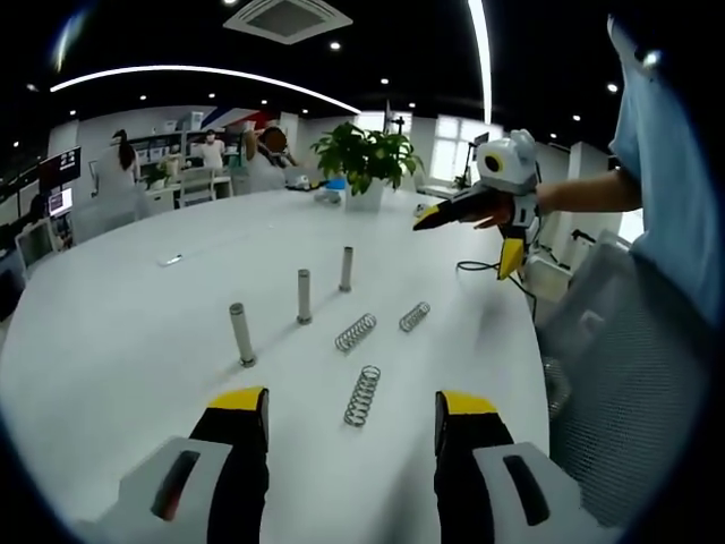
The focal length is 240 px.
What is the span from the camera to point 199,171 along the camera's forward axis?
87.54 inches

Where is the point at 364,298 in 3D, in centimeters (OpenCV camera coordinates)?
(1.1, 2.3, 30.2)

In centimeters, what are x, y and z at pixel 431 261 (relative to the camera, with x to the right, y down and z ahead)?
(14.6, -3.7, 44.3)

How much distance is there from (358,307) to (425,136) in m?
5.730

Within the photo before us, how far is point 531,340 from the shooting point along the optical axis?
23.9 cm

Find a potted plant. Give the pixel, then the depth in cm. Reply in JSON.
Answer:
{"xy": [366, 159], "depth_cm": 72.3}

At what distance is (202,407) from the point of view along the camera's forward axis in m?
0.134

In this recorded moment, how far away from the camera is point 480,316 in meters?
0.283

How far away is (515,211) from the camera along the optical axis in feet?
0.746

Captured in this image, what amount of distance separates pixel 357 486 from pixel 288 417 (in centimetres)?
6.9

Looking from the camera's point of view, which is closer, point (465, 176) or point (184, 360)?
point (184, 360)

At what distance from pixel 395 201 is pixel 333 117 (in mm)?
5800

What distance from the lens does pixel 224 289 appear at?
0.940 ft

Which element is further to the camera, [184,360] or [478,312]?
[478,312]

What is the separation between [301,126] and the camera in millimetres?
5735

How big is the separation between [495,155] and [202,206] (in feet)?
3.331

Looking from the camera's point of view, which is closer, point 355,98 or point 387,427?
point 387,427

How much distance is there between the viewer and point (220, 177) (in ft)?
8.515
